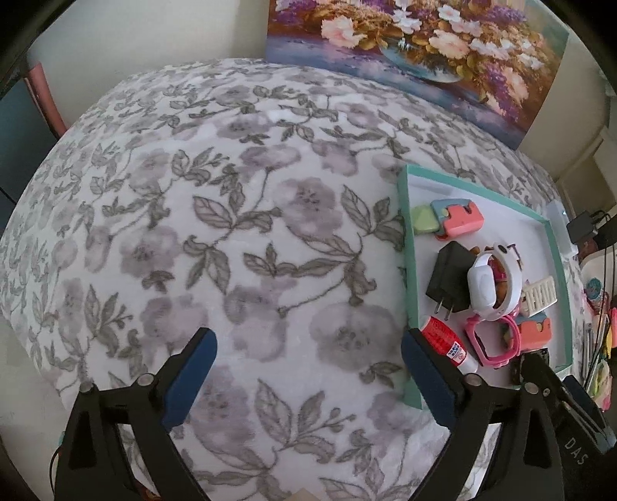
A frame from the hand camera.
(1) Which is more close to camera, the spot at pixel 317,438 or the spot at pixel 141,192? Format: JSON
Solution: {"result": "spot at pixel 317,438"}
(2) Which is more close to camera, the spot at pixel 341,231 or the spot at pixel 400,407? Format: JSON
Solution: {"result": "spot at pixel 400,407"}
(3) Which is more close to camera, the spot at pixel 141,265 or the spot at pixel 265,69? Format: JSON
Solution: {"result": "spot at pixel 141,265"}
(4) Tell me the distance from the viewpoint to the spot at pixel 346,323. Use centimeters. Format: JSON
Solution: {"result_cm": 18.2}
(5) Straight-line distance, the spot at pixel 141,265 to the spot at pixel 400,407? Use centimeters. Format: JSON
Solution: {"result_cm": 26.3}
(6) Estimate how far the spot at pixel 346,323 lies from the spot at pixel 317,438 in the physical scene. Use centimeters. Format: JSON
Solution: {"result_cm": 9.6}
